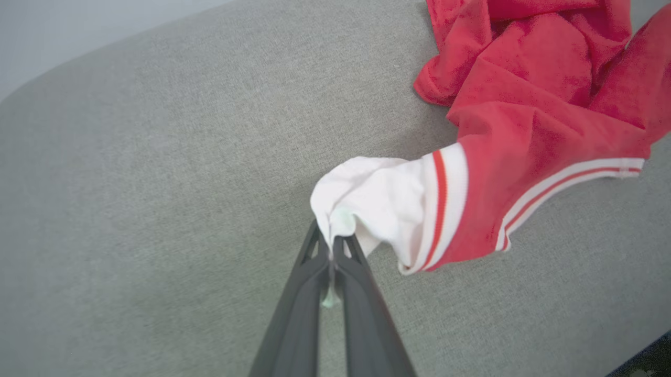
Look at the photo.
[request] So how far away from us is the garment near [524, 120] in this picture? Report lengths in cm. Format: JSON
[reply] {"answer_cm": 13.7}
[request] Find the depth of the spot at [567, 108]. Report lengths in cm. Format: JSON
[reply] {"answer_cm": 14.5}
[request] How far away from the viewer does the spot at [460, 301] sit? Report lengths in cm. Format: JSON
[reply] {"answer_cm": 18.2}
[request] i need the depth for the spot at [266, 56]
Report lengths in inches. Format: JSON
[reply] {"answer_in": 9.9}
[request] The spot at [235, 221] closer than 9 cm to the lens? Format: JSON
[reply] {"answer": false}
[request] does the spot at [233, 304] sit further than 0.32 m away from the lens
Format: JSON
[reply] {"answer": false}
